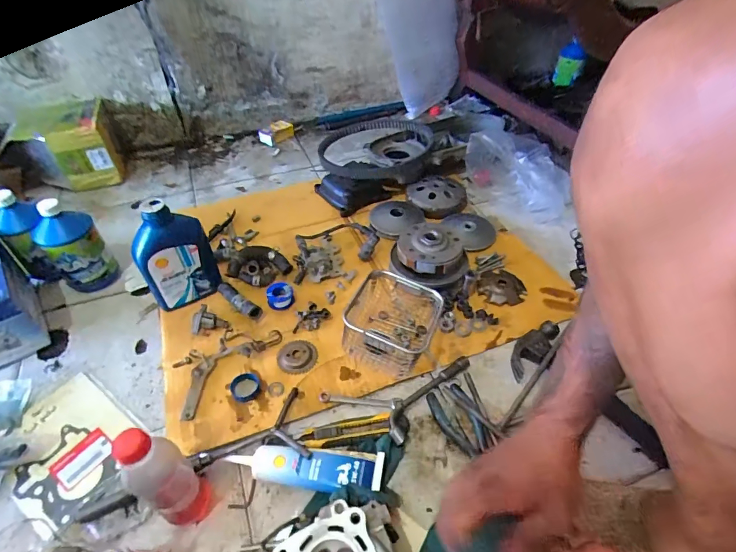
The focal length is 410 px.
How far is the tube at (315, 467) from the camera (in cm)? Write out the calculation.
Edges: (223, 459), (383, 470)
Physical size ≈ 19.8 cm
Size in the image = sqrt((383 - 223)^2 + (470 - 459)^2) = 160 px
Distance from the camera = focal length * physical size / size in the image = 410 * 19.8 / 160 = 50.7 cm
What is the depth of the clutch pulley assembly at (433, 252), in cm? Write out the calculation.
Edges: (390, 258), (467, 258)
Physical size ≈ 14.2 cm
Size in the image = 467 - 390 = 77 px
Distance from the camera = focal length * physical size / size in the image = 410 * 14.2 / 77 = 75.6 cm
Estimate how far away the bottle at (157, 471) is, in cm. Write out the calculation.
Edges: (120, 433), (199, 522)
Physical size ≈ 12.7 cm
Size in the image = sqrt((199 - 120)^2 + (522 - 433)^2) = 119 px
Distance from the camera = focal length * physical size / size in the image = 410 * 12.7 / 119 = 43.8 cm
